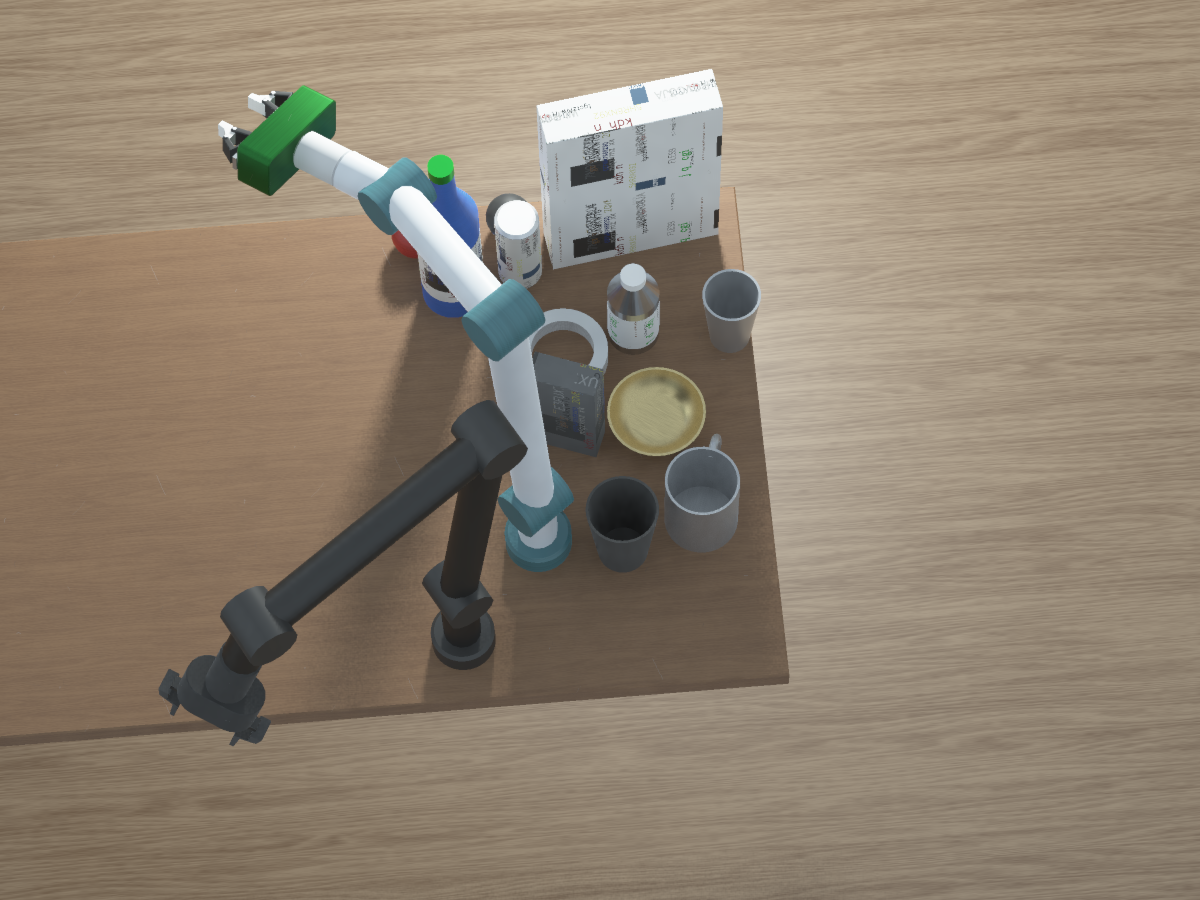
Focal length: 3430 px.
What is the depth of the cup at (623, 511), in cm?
410.1
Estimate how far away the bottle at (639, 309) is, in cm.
403.5
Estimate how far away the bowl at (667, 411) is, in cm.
406.0
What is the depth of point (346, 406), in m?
4.105
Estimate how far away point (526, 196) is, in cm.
502.9
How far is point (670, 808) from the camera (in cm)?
462.5
